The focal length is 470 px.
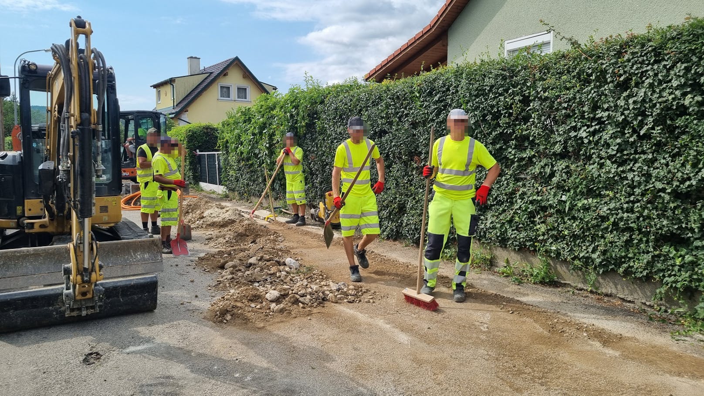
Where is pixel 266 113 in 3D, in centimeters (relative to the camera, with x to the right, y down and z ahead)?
(-229, -228, 1248)

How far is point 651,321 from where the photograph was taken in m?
4.59

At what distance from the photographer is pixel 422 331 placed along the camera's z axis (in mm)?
4398

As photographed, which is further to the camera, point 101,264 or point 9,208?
point 9,208

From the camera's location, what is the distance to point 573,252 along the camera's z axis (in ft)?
17.7

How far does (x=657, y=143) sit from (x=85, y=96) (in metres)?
5.31

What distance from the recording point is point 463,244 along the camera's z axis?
519 centimetres

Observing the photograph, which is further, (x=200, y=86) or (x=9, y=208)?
(x=200, y=86)

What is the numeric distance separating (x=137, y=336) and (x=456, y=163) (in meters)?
3.64

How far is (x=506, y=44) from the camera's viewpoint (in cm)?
945

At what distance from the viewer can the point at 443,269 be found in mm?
6605

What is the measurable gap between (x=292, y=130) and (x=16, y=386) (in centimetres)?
845

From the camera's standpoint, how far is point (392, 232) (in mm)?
8281

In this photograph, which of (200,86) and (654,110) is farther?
(200,86)

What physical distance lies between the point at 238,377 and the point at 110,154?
3937mm

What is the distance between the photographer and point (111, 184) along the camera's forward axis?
595cm

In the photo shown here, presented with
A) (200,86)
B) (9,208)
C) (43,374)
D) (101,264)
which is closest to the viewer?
(43,374)

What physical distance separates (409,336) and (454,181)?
1.80m

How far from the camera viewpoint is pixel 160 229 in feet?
28.5

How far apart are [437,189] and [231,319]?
2.61 meters

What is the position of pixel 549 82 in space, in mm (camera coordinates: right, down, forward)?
(2326, -1354, 5484)

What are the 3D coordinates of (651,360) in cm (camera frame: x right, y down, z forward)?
(243, 132, 379)

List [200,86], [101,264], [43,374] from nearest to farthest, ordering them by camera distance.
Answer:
[43,374], [101,264], [200,86]
